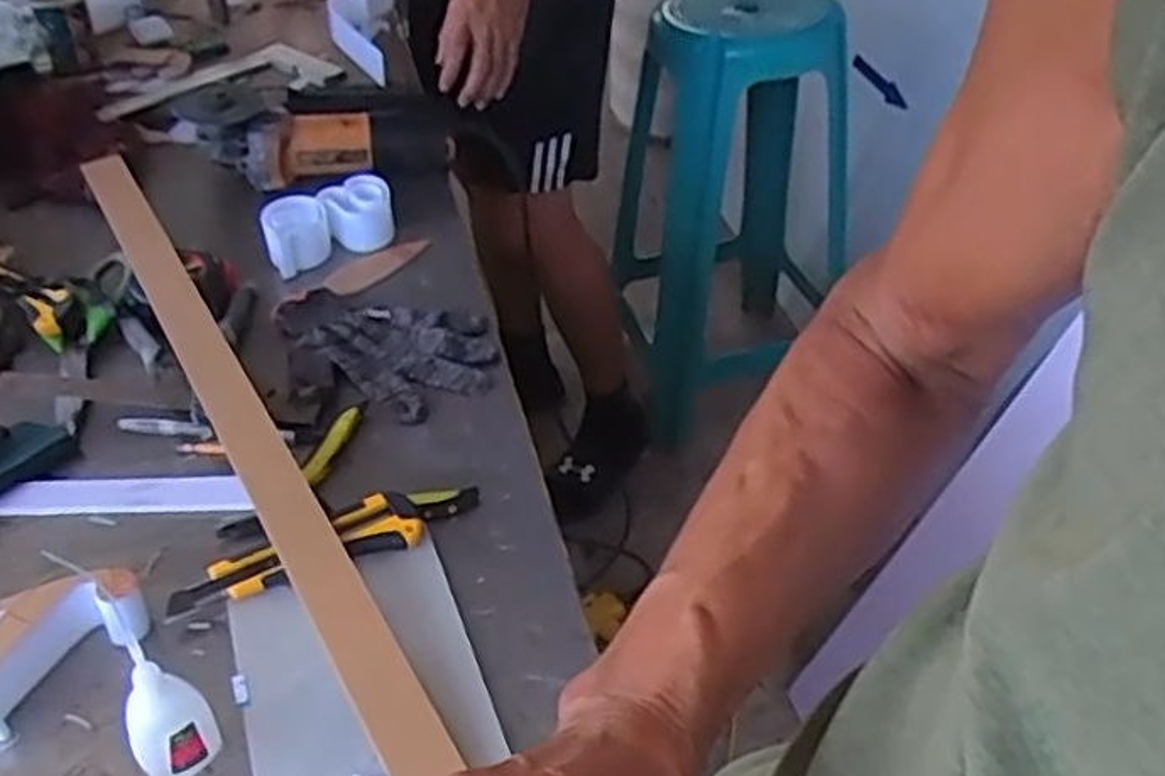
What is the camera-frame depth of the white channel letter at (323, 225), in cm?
99.7
